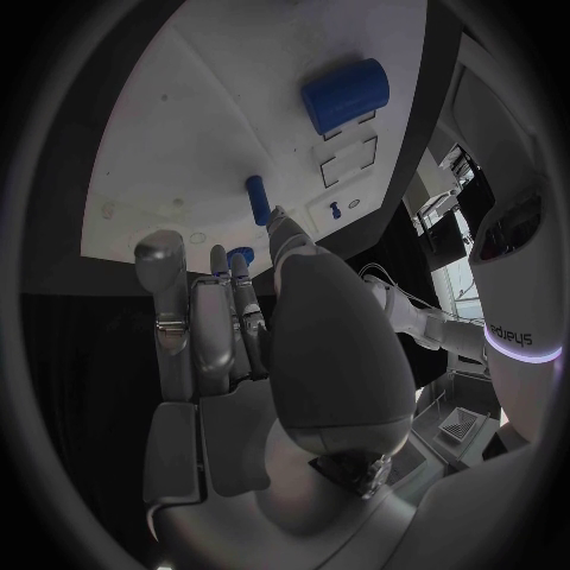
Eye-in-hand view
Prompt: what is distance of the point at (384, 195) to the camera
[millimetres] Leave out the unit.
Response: 274

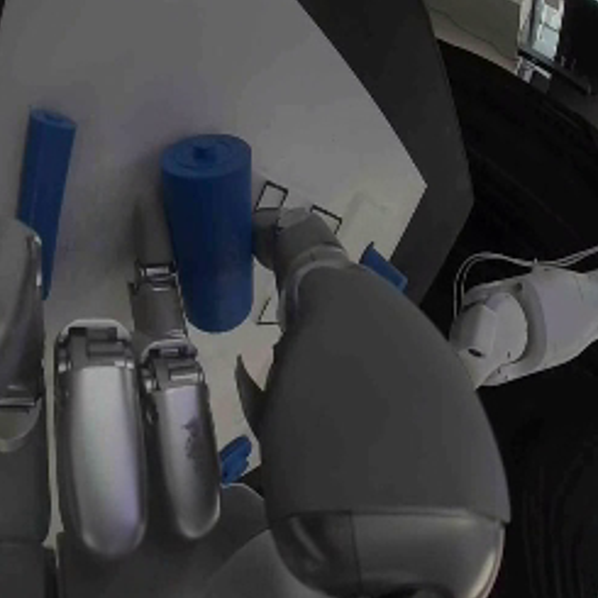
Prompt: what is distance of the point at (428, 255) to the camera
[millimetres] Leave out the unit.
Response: 546

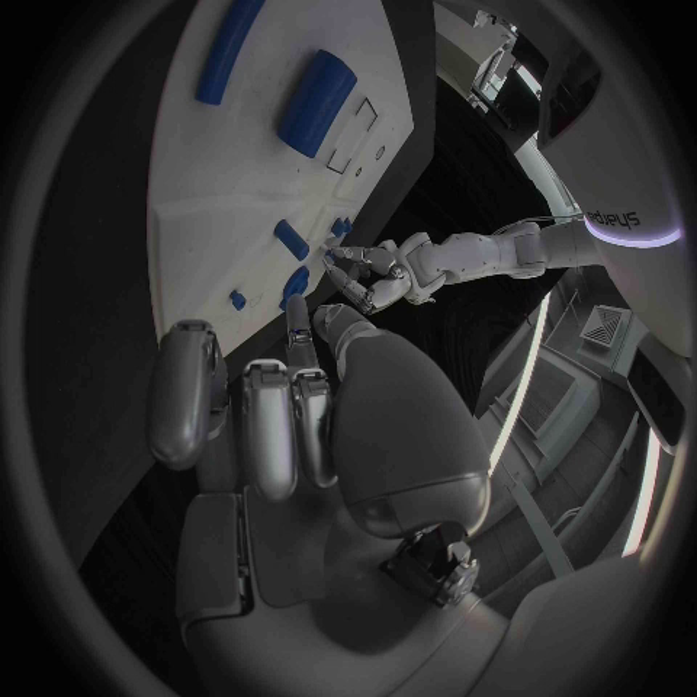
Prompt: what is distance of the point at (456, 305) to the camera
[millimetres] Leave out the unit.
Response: 1343

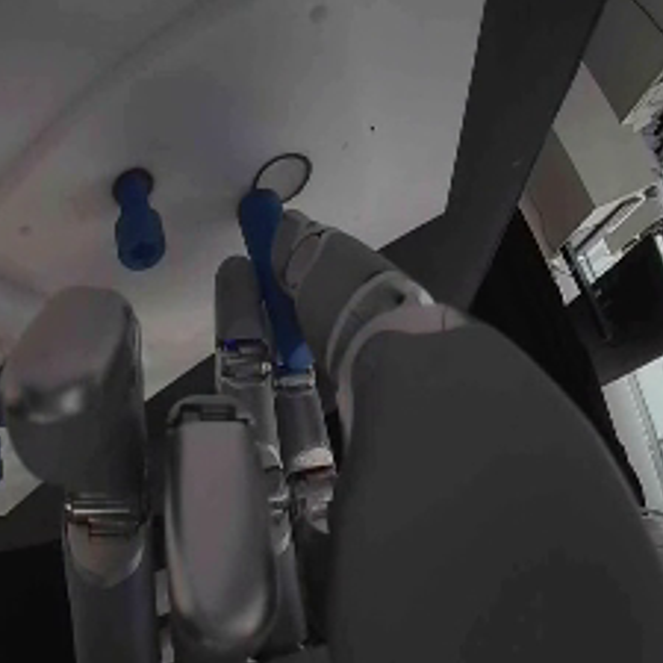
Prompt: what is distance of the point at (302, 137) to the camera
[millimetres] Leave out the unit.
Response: 129

